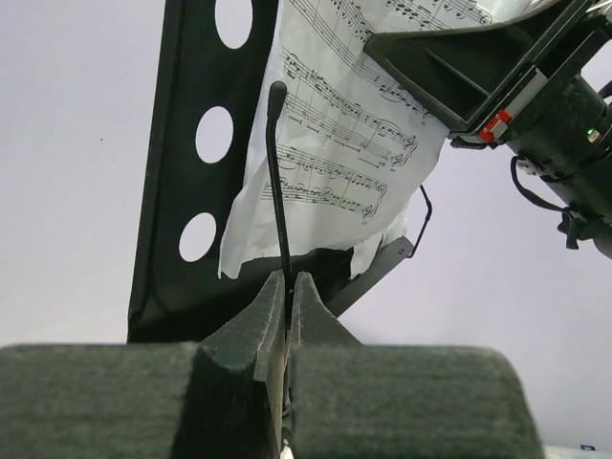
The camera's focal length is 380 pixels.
> Depth to pixel (x=81, y=36), please. Give it in mm. No need to be exact.
470
> Which one is less deep in the scene, pixel (x=589, y=32) or pixel (x=92, y=347)?
pixel (x=92, y=347)
> For this image, determine the depth of pixel (x=553, y=416). Give it in mm. No need to be exact.
755
> Roughly how far is pixel (x=553, y=416) from pixel (x=430, y=21) in the actual scene (mm)? No need to be exact.
841
> What's the distance between pixel (x=92, y=347) and pixel (x=341, y=299) (mm)? No need to be exact.
262
> Tell me how far into the scene pixel (x=430, y=21) sits, measured from the camera. Give it in mm. No need to be exact.
229
> In this picture, how far from the camera is pixel (x=123, y=219) (mm)? No need to be exact.
562
> Please give distance of pixel (x=123, y=219) from pixel (x=589, y=32). Give it in mm. No need to be exact.
569
